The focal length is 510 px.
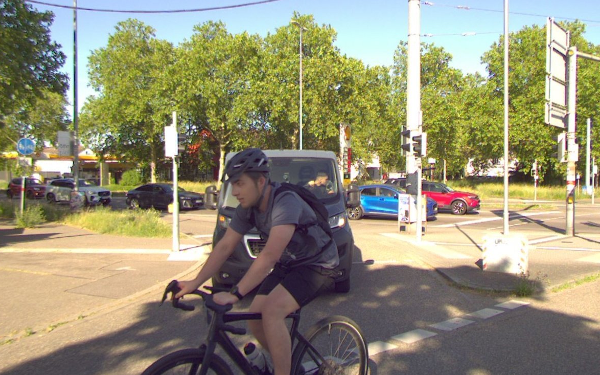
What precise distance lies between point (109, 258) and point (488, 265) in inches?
298

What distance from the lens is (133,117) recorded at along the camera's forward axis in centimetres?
5106

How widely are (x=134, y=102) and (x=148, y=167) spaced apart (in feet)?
41.0

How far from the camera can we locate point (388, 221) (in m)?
20.5

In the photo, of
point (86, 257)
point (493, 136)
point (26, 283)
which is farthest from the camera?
point (493, 136)

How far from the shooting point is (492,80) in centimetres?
6667

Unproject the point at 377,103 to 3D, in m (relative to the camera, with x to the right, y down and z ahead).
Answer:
(7.77, -8.09, 50.41)

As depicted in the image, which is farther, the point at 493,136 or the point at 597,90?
the point at 493,136

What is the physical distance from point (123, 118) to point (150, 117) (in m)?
2.68

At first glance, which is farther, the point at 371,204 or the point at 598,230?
the point at 371,204

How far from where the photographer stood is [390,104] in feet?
152

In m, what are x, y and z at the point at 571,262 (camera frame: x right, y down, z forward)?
(5.36, 1.42, 10.04)

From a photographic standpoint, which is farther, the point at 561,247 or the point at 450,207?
the point at 450,207

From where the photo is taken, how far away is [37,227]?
1781 cm

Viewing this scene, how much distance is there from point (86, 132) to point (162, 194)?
3653 centimetres

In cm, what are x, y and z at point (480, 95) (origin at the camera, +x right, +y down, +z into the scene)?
(2282, -1116, 6403)

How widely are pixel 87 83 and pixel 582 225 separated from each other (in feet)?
166

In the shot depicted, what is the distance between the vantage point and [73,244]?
13134 mm

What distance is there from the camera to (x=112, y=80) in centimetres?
5457

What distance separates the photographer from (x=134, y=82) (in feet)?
173

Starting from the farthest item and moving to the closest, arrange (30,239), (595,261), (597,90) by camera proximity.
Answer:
(597,90) → (30,239) → (595,261)

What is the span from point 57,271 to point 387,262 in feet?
20.2

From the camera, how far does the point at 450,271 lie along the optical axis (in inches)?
344
